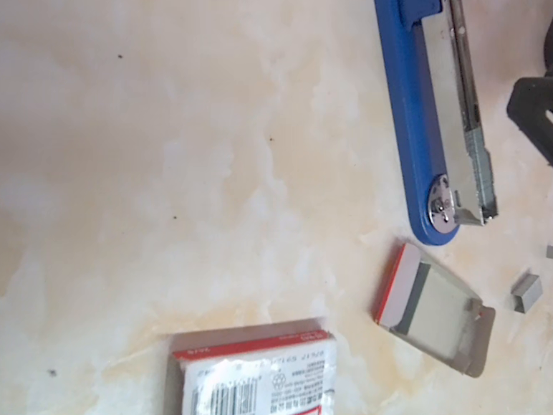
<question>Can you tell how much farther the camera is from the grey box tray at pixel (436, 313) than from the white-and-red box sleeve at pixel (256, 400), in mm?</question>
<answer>67 millimeters</answer>
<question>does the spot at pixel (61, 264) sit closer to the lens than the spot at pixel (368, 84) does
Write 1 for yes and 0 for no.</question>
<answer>1</answer>
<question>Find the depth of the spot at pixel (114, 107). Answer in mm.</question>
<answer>162 millimeters</answer>
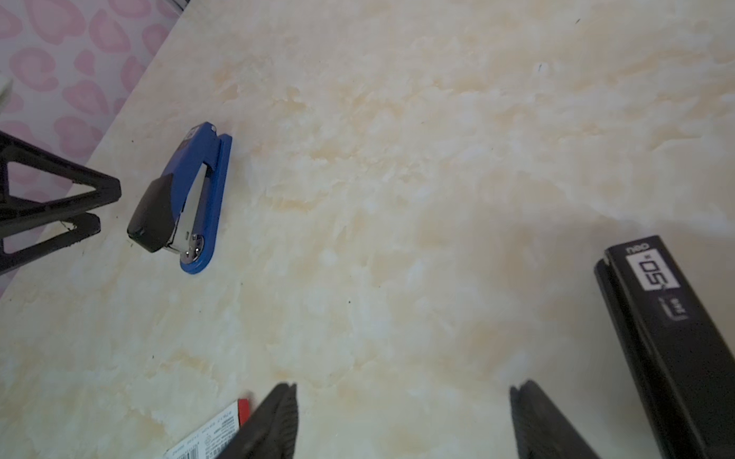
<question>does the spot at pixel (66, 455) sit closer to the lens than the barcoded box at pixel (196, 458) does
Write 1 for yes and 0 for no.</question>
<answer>0</answer>
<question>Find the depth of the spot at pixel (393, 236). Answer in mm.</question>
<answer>270 millimeters</answer>
